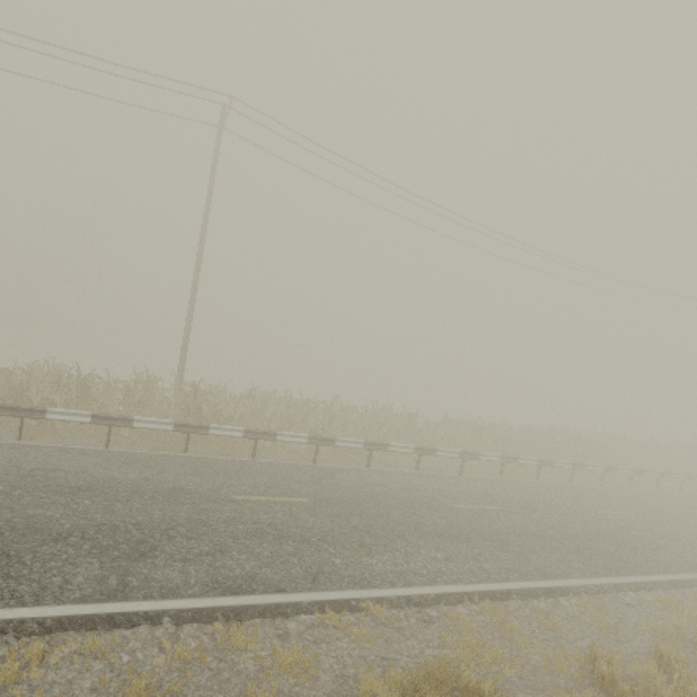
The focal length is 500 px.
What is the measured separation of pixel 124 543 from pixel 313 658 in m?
3.24

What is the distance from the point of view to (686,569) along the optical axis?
11945mm

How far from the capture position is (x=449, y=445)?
870 inches

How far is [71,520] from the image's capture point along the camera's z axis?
7189mm

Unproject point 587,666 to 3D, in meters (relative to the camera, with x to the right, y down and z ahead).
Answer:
(3.21, 4.33, 6.78)

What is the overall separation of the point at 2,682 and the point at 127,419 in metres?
8.65

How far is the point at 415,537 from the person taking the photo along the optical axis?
987cm

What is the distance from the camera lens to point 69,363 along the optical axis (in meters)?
34.5

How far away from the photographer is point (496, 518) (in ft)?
40.9

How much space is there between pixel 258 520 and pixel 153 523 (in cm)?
194

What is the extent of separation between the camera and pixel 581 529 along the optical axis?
13163 millimetres

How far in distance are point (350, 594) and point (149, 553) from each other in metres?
2.97

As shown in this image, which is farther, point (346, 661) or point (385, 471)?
point (385, 471)

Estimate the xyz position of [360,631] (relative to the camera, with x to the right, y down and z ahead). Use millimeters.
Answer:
(141, 3676, 6229)

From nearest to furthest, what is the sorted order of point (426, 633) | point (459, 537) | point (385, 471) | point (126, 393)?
point (426, 633) → point (459, 537) → point (126, 393) → point (385, 471)

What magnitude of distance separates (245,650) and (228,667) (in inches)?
15.0

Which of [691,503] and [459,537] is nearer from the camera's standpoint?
[459,537]

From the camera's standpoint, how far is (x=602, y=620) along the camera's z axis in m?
8.16

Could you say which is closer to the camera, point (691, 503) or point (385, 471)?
point (385, 471)

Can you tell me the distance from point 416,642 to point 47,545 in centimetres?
515

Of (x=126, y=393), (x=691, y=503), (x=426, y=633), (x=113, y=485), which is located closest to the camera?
(x=426, y=633)

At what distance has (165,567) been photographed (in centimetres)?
652
